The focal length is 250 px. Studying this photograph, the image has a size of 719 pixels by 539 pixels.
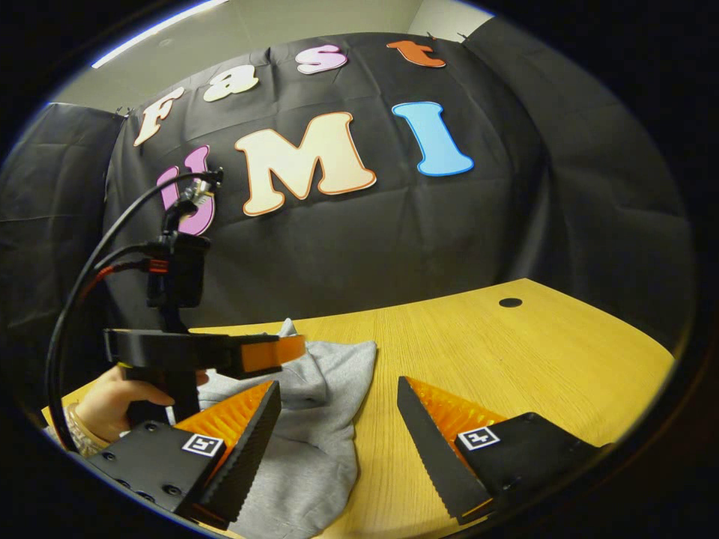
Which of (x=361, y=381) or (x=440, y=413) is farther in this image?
(x=361, y=381)

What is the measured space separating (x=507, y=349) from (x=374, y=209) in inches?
19.08

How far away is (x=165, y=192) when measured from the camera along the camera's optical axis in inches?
23.66

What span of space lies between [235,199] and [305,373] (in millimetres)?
575

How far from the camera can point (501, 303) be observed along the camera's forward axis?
49.8 centimetres

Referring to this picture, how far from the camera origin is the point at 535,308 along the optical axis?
42.1 centimetres

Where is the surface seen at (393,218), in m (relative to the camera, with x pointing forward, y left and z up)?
(0.620, -0.092, 0.154)

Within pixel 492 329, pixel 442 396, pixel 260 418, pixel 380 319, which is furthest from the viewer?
pixel 380 319

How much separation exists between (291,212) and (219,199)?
0.244 metres

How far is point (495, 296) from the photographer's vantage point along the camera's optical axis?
55.1 centimetres

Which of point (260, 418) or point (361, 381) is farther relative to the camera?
point (361, 381)

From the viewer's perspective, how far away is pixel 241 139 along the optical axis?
57.6 cm

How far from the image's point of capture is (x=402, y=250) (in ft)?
2.072

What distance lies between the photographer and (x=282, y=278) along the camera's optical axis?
64.6 cm

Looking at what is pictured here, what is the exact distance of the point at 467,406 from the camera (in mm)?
95

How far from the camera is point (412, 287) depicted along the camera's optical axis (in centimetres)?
64.8

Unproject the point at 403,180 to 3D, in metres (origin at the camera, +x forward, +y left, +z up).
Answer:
(0.607, -0.124, 0.277)

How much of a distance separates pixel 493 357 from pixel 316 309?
488 millimetres

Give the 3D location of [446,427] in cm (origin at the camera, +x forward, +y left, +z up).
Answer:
(8.1, -4.2, -8.0)

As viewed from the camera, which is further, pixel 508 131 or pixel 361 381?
pixel 508 131

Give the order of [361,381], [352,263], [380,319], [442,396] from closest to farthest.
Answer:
[442,396]
[361,381]
[380,319]
[352,263]

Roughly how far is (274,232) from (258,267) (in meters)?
0.124

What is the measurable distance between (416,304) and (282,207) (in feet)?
1.533
